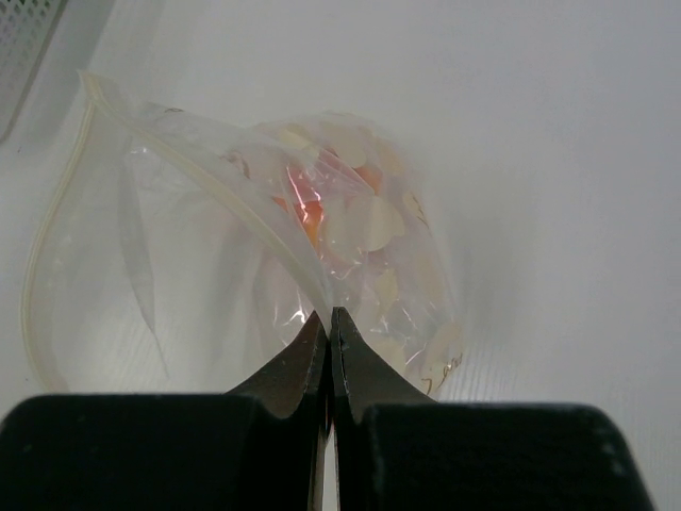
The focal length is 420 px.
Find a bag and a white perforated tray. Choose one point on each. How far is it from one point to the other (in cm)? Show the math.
Bag: at (197, 234), depth: about 33.0 cm
White perforated tray: at (27, 20), depth: about 36.2 cm
Difference across the image: about 24.9 cm
Depth difference = 36.2 - 33.0 = 3.2 cm
Straight-line distance = sqrt(difference across the image^2 + depth difference^2) = sqrt(24.9^2 + 3.2^2) = 25.1 cm
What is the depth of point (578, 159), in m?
0.322
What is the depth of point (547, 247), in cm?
30.6
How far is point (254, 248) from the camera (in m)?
0.319
